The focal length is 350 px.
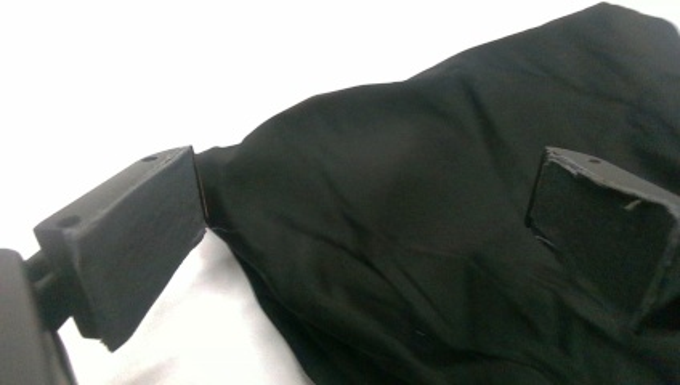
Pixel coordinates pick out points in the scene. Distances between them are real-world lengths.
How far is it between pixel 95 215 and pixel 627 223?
0.323 ft

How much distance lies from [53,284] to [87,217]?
0.48 inches

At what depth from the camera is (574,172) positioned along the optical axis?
0.256ft

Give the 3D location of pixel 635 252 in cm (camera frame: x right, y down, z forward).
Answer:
(5.6, 1.1, 6.6)

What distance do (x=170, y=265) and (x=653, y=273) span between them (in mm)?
98

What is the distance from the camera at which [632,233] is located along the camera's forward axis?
0.217ft

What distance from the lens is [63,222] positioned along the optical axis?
5.7 centimetres

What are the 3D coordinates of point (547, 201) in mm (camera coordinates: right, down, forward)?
(52, 2, 86)

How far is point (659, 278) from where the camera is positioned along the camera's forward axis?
0.201ft

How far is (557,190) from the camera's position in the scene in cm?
8.3

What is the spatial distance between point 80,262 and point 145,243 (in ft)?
0.049

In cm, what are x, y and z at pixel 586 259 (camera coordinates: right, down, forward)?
(5.5, 1.5, 7.7)

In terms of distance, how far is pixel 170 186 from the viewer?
0.254ft

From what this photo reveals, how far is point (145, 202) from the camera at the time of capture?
0.231 ft

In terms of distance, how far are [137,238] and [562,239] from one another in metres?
0.096

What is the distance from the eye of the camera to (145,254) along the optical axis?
72 mm

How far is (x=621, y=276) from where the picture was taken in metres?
0.069
